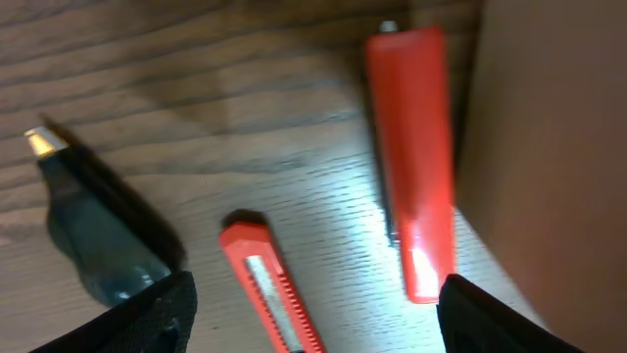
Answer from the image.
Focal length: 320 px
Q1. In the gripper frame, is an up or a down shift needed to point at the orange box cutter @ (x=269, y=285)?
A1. down

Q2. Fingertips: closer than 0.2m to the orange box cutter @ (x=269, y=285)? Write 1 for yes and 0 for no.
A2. 1

